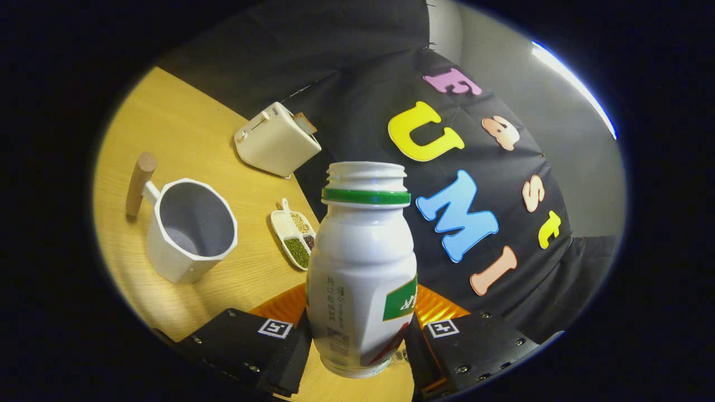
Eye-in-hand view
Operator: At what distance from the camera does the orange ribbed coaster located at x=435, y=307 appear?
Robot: That's 89 millimetres.
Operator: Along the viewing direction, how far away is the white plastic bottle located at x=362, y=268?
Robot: That's 68 millimetres.
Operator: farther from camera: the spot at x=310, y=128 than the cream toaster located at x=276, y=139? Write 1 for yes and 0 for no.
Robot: 1
